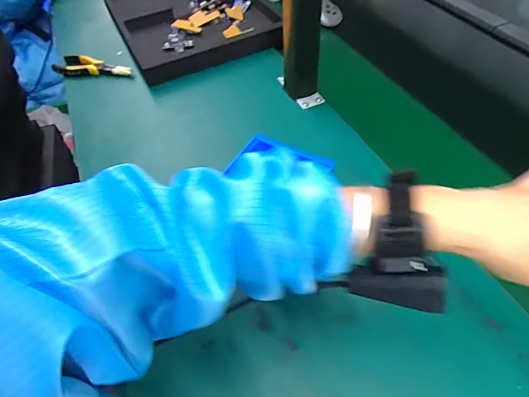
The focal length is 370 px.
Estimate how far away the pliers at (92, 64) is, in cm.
67.5
